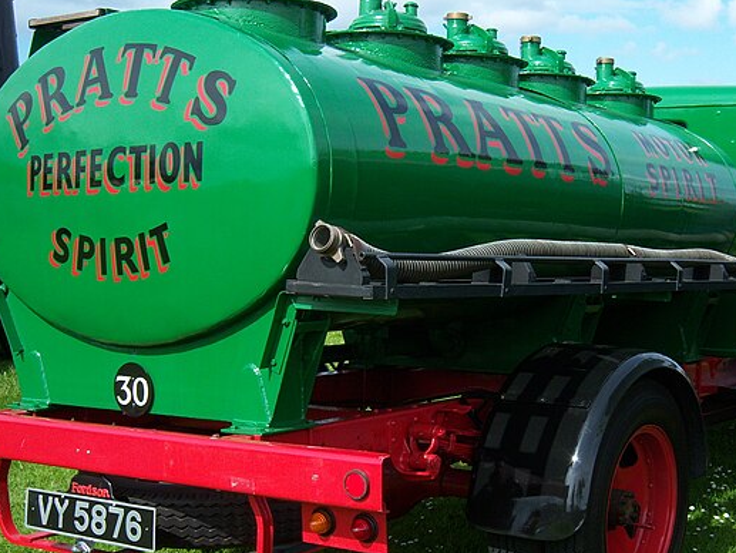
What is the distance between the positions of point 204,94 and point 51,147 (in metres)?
0.68

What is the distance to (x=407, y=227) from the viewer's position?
3.85 meters

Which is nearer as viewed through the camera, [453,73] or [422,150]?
[422,150]

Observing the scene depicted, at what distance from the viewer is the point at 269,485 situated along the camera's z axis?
3334mm

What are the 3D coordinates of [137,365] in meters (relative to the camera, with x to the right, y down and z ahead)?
(-0.80, 0.31, 3.93)

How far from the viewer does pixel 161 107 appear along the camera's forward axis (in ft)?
12.0

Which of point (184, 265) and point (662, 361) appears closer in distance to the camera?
point (184, 265)

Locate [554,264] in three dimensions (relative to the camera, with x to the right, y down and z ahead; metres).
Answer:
(0.71, -0.05, 4.21)

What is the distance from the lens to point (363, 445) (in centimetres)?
389

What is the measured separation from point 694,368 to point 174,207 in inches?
142

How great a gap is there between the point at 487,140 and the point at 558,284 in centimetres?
64

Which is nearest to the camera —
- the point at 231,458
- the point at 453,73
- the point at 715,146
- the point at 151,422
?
the point at 231,458

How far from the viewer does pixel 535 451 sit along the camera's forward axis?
385cm

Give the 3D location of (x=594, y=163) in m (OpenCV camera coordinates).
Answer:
(1.01, -0.51, 4.94)

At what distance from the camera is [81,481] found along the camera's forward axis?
13.2ft

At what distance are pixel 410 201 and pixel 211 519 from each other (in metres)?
1.26

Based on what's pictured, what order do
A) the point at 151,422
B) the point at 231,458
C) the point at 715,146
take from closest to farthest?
1. the point at 231,458
2. the point at 151,422
3. the point at 715,146

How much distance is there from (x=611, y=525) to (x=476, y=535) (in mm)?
1123

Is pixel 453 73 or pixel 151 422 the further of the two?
pixel 453 73

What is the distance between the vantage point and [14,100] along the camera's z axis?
4071 mm

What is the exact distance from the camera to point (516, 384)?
162 inches

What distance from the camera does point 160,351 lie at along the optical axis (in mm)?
3853

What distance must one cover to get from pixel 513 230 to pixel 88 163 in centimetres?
161
